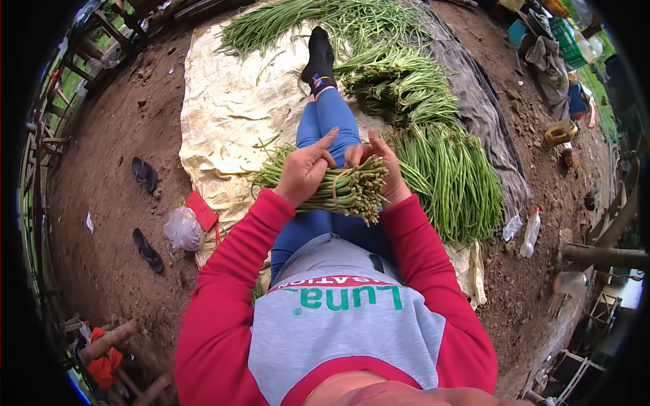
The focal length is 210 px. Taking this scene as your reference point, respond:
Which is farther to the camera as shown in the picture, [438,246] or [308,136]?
[308,136]

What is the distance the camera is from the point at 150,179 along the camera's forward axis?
69.7 cm

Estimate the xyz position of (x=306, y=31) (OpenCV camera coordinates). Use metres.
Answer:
(-0.146, -0.815, 0.750)

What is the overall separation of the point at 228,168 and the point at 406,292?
75.8 centimetres

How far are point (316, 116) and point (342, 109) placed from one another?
0.287ft

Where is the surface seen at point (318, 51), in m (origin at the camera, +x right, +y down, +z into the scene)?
(-0.067, -0.546, 0.613)

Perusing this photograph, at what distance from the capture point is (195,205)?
70.8cm

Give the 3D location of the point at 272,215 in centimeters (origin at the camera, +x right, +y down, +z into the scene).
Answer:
(-10.9, 2.5, 33.8)

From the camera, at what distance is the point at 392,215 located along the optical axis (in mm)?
406

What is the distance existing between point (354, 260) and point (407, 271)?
0.112 meters

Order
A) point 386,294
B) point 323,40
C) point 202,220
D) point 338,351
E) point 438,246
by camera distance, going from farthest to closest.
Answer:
point 202,220 → point 323,40 → point 438,246 → point 386,294 → point 338,351

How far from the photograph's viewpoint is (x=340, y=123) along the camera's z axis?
0.590 meters

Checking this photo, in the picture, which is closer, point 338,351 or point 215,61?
point 338,351

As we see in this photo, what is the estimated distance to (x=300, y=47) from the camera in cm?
75.3

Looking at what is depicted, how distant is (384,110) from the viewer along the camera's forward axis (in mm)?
783

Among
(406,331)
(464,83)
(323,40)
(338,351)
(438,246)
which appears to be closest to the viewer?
(338,351)

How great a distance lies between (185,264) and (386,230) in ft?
2.807

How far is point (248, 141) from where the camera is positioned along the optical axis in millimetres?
761

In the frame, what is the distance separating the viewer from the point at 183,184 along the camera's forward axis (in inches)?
28.83

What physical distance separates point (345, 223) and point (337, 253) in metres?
0.111

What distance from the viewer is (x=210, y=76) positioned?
0.730 meters

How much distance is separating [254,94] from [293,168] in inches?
25.33

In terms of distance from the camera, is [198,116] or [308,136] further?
[198,116]
